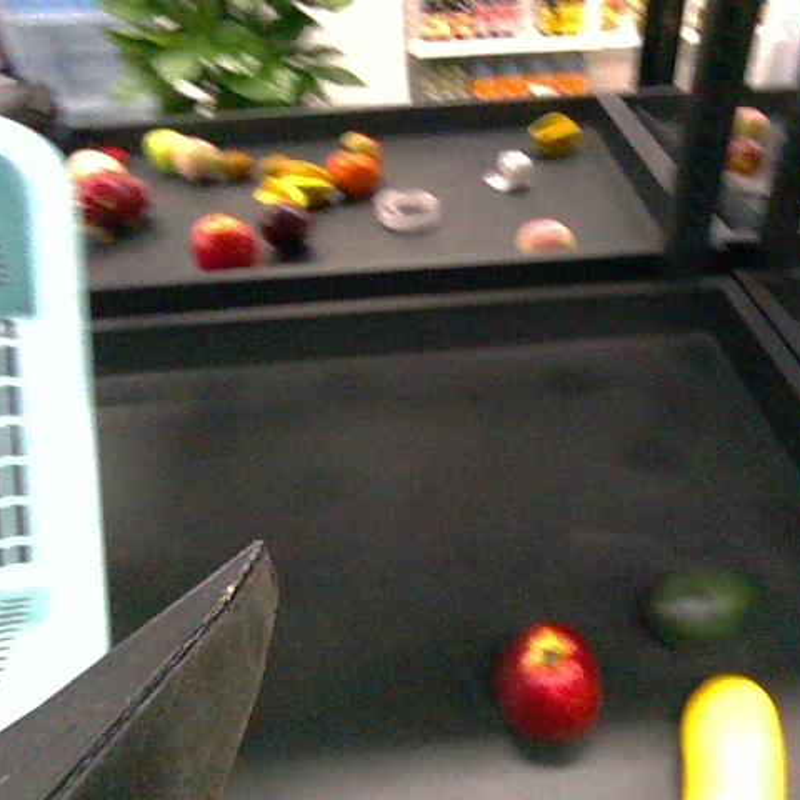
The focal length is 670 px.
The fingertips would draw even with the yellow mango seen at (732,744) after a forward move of 18.6cm.
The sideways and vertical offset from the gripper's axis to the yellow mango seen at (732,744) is 15.7cm right and 33.4cm down.
